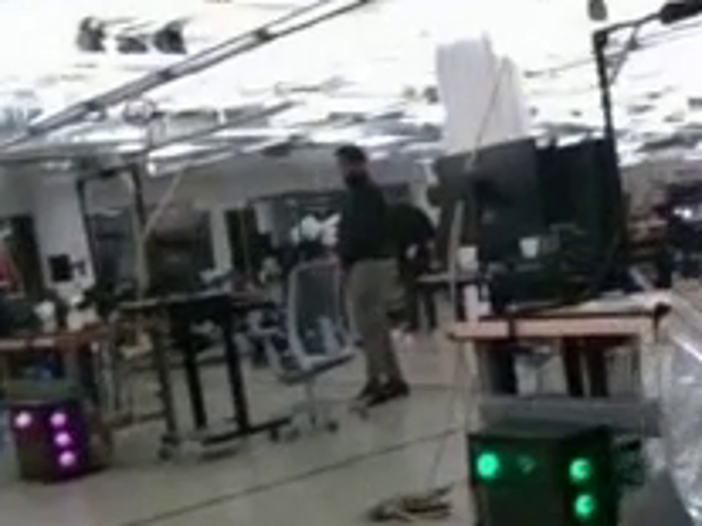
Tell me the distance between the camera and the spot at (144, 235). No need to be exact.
about 21ft
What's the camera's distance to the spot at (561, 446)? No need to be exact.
about 11ft
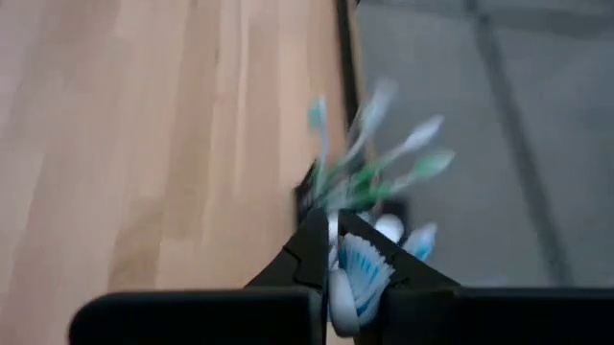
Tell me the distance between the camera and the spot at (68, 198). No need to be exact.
about 1ft
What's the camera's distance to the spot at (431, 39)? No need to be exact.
about 6ft
